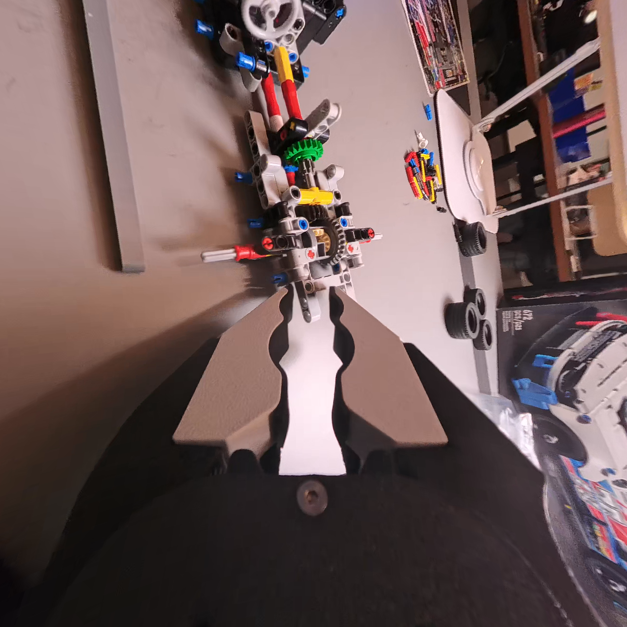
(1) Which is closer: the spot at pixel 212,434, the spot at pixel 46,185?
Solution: The nearer one is the spot at pixel 212,434.
